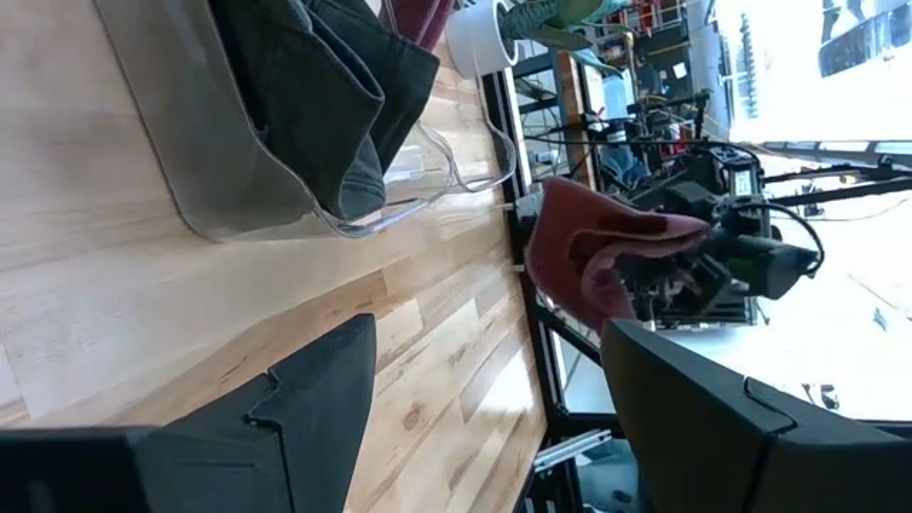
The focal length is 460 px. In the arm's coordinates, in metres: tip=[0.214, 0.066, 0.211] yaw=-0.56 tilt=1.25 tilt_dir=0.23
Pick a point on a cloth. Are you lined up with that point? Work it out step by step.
Cloth: at (334, 77)
Going straight down, the gripper lands at: (26, 389)
Offset right in the picture ≈ 0.016 m
Offset up in the picture ≈ 0.128 m
Picture right, in the arm's axes = (cos(yaw), sin(yaw)) = (cos(-0.56), sin(-0.56)) = (0.847, -0.531)
Picture up, in the arm's axes = (-sin(yaw), cos(yaw)) = (0.531, 0.847)
Move = offset right × picture right + offset up × picture up = 0.016 × (0.847, -0.531) + 0.128 × (0.531, 0.847) = (0.082, 0.100) m
Goal = tip + move = (0.214, 0.066) + (0.082, 0.100) = (0.296, 0.166) m
Distance to move = √(0.082² + 0.100²) = 0.129 m
Lined up (within 0.02 m)? 0.129 ≥ 0.02, so no
